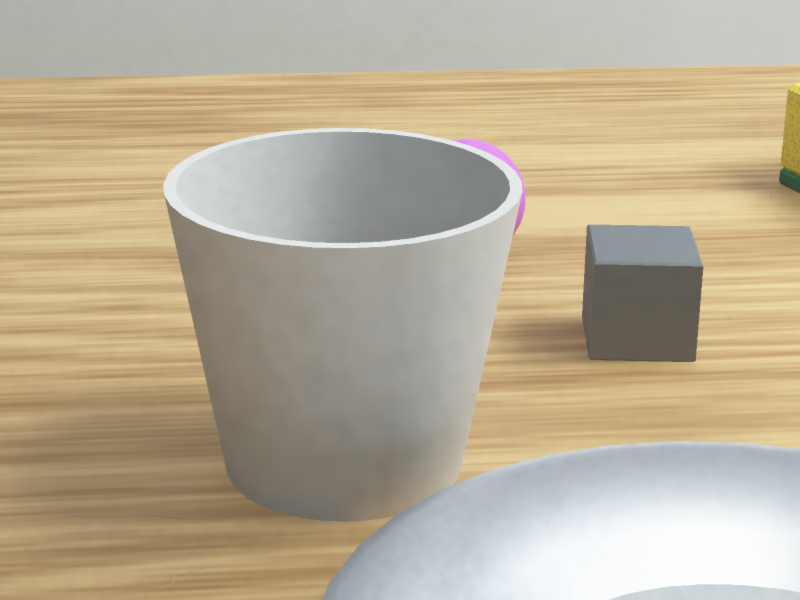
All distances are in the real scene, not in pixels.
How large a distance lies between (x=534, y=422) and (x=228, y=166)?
4.33 inches

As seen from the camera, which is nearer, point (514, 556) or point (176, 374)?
point (514, 556)

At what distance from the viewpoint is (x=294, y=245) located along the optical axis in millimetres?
407

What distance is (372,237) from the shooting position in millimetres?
489

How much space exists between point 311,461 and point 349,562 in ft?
0.167

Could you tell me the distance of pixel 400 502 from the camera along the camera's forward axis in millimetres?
450

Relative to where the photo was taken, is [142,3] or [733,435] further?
[142,3]

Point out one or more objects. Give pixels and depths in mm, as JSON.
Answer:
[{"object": "cube", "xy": [641, 293], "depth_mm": 527}]

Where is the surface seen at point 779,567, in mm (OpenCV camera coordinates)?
(87, 62, 419)

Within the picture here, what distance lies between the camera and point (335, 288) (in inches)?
16.20

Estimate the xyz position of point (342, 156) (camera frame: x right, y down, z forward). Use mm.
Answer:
(-15, -38, 485)

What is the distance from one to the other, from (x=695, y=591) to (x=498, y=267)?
0.089 m

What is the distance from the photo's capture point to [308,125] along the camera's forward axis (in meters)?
0.744

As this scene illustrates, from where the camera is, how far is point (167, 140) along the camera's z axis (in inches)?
28.50

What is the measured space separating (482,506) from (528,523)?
0.011 metres

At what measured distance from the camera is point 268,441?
441 millimetres

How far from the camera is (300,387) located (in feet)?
1.404

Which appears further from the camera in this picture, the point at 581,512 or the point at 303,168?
the point at 303,168
